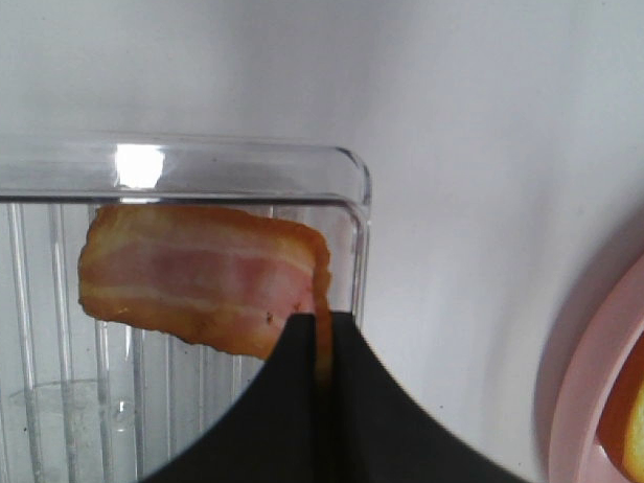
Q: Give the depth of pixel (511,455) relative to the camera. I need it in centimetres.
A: Roughly 21.8 centimetres
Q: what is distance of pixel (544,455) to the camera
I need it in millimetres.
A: Roughly 221 millimetres
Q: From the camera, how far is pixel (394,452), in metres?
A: Roughly 0.068 metres
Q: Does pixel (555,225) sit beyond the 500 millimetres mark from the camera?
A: No
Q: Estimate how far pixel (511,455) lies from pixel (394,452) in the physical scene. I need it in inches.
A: Roughly 6.9 inches
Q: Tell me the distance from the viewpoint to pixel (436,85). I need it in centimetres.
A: Roughly 16.8 centimetres
